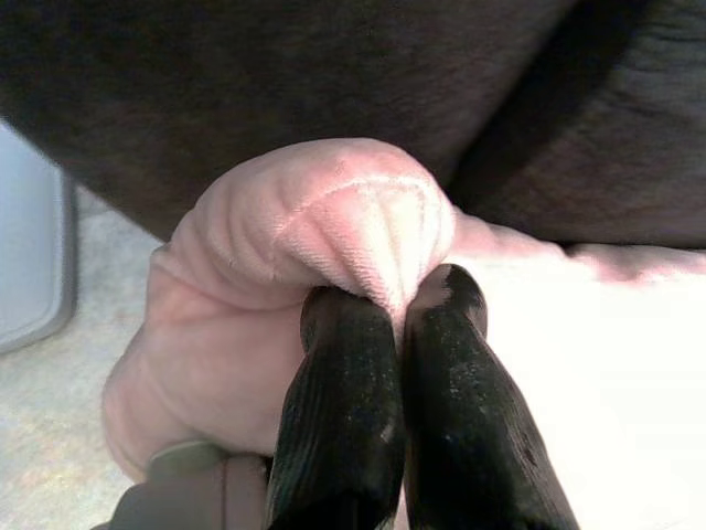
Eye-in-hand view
What's the front-to-back distance from pixel x=681, y=253 to pixel x=83, y=293, relative to the camera? -> 23.2 cm
How far does pixel x=629, y=30 lie from the point of view of this shot? -> 11.6 cm
Compared with pixel x=60, y=261, is pixel x=595, y=266 farther from the camera? Yes or no? -> no
From the camera's point of view, is pixel x=353, y=338 or pixel x=660, y=167 farther away? -> pixel x=660, y=167
